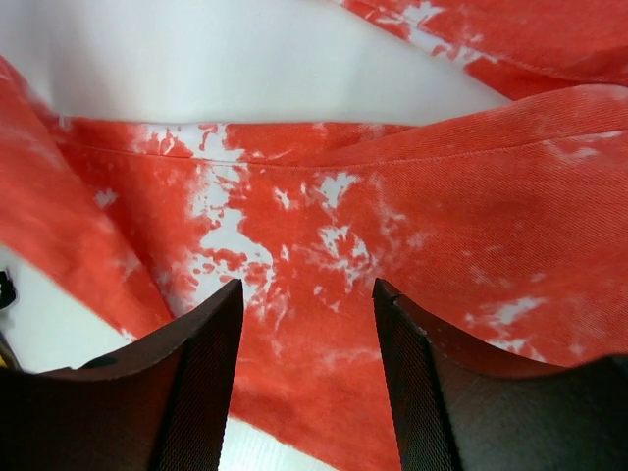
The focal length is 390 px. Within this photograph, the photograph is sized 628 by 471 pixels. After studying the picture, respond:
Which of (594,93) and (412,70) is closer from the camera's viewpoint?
(594,93)

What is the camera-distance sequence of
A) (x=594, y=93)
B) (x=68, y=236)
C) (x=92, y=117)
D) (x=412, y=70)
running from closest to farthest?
1. (x=594, y=93)
2. (x=412, y=70)
3. (x=68, y=236)
4. (x=92, y=117)

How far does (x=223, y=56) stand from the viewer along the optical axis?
252 mm

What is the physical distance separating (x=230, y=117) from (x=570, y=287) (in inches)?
8.39

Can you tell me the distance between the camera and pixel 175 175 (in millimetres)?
266

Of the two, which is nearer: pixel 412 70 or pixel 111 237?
pixel 412 70

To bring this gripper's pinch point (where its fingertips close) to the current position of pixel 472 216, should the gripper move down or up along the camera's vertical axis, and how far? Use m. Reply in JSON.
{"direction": "up", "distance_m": 0.030}

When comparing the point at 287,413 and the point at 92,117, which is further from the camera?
the point at 92,117

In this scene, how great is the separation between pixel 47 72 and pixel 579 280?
0.403 metres

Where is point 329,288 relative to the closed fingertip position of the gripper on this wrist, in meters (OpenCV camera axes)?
(0.012, 0.009, 0.072)

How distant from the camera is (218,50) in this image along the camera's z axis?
25.3cm

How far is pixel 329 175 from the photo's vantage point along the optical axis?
0.216m

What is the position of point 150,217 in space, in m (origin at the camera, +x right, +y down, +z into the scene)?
(-0.116, -0.014, 0.274)

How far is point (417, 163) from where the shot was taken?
0.193m

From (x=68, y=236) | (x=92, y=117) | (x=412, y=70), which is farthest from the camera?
(x=92, y=117)

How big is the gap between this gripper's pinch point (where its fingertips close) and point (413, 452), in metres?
0.069

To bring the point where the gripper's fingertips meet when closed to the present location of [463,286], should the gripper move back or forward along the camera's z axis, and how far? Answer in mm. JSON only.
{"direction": "forward", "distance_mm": 39}

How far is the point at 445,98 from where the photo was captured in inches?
7.88

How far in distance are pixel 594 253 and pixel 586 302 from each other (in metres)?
0.022

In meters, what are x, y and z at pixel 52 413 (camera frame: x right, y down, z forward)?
(-0.032, 0.022, 0.046)

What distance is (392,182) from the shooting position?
0.198m

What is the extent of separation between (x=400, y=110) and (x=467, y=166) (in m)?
0.051

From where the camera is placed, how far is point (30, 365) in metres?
0.336

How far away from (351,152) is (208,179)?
0.102 m

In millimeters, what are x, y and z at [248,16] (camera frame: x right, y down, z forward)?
(-41, -141, 244)

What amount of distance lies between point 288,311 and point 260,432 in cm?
8.4

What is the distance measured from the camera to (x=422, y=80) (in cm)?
20.4
